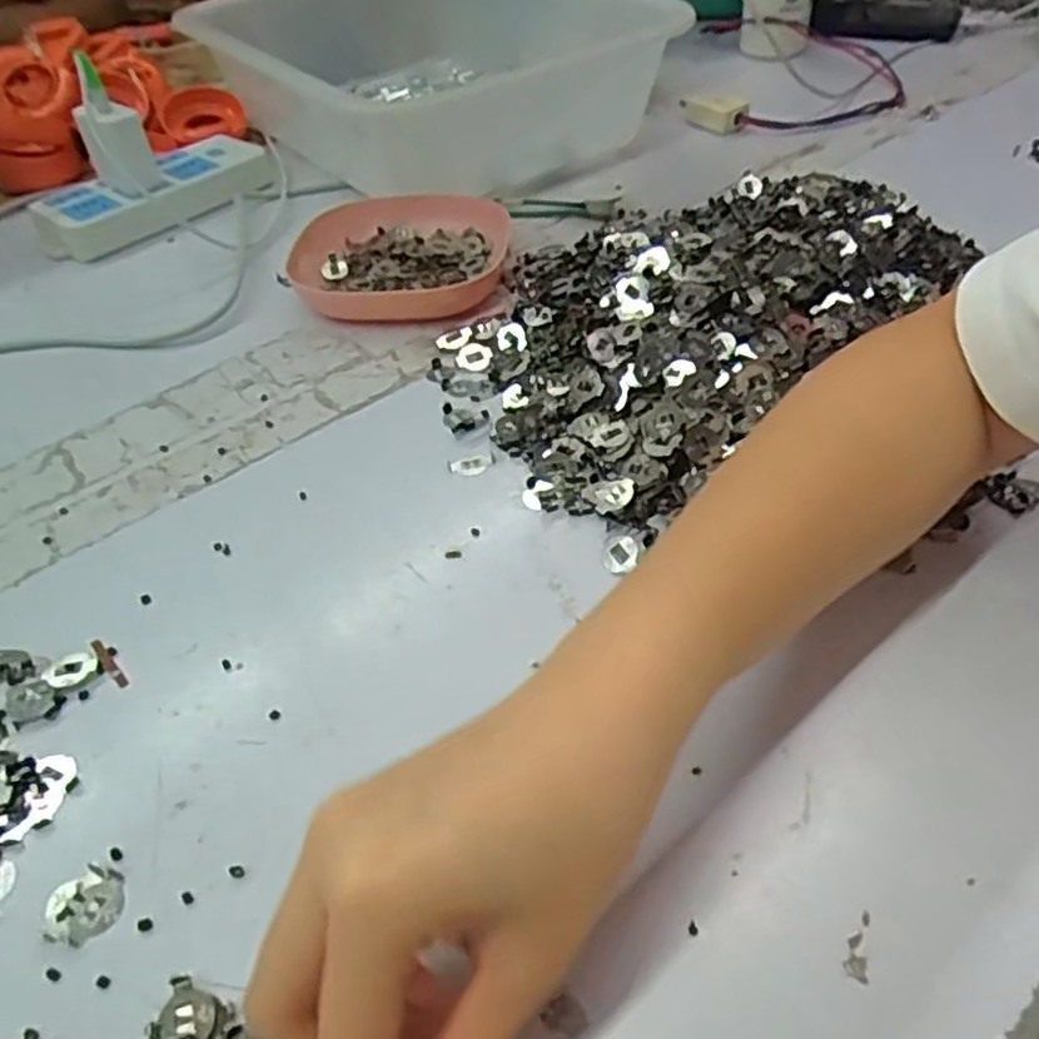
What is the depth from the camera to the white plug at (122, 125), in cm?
58.8
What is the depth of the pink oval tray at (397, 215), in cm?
54.1
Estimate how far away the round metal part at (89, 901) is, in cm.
26.0
